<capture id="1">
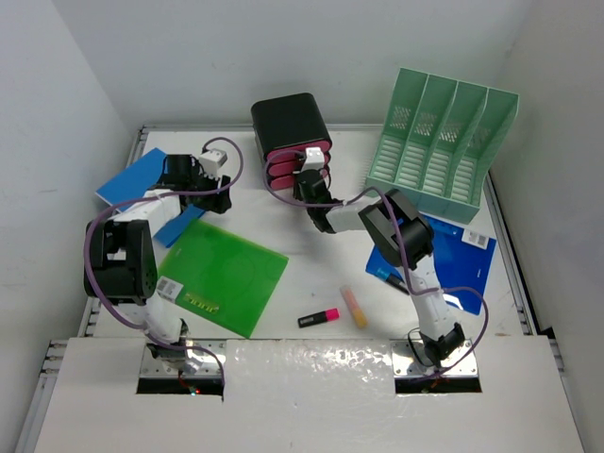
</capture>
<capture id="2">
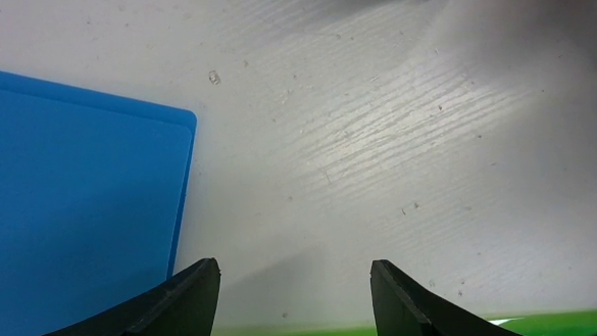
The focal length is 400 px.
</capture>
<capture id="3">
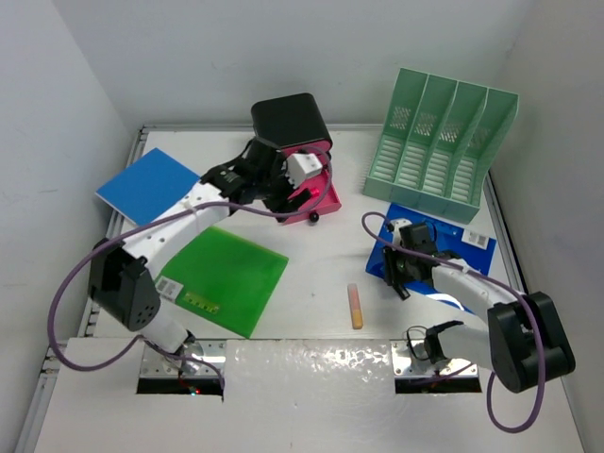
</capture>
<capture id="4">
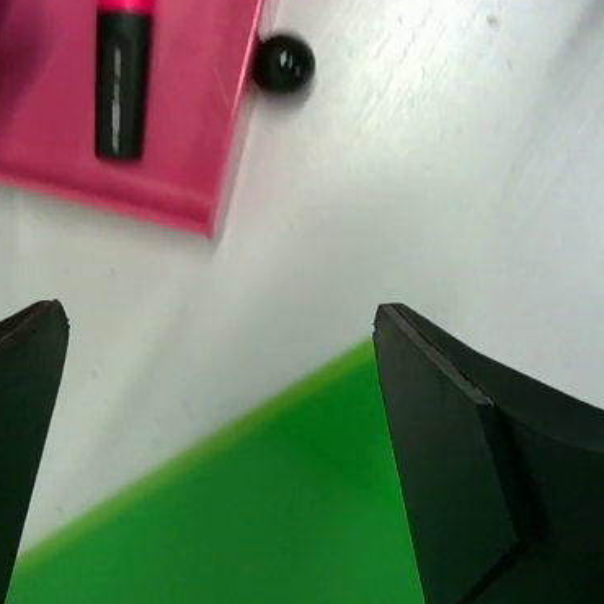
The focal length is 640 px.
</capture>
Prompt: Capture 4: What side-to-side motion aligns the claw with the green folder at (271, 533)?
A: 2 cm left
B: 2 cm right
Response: B

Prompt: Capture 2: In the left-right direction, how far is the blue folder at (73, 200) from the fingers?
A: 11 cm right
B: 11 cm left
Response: B

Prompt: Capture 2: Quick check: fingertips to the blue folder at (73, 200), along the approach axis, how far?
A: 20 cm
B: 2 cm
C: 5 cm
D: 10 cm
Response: C

